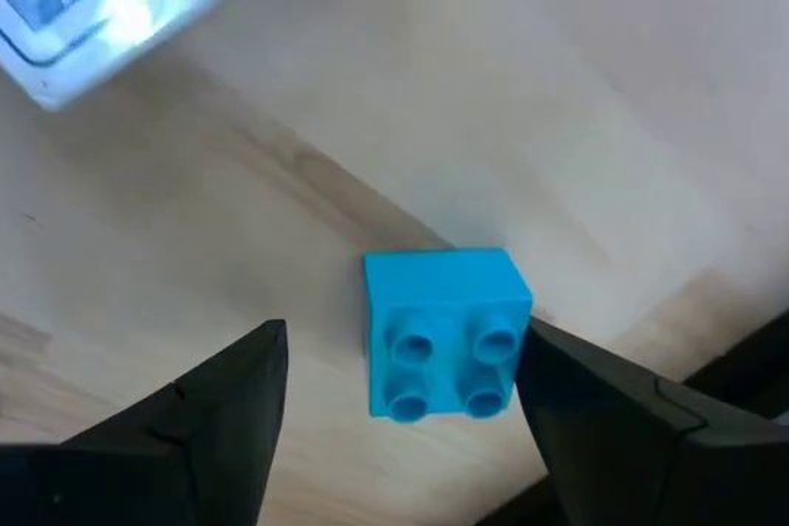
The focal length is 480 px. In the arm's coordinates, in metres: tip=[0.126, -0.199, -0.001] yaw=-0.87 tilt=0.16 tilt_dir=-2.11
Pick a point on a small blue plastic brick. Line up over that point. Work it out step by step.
Small blue plastic brick: at (443, 331)
Going straight down, the gripper lands at: (410, 343)
Offset right in the picture ≈ 0.006 m
Offset up in the picture ≈ 0.008 m
Picture right, in the arm's axes = (cos(yaw), sin(yaw)) = (cos(-0.87), sin(-0.87)) = (0.645, -0.764)
Picture up, in the arm's axes = (-sin(yaw), cos(yaw)) = (0.764, 0.645)
Move = offset right × picture right + offset up × picture up = 0.006 × (0.645, -0.764) + 0.008 × (0.764, 0.645) = (0.010, 0.001) m
Goal = tip + move = (0.126, -0.199) + (0.010, 0.001) = (0.136, -0.198) m
Length of the move = √(0.010² + 0.001²) = 0.010 m
Already lined up (within 0.02 m)? 0.010 < 0.02, so yes
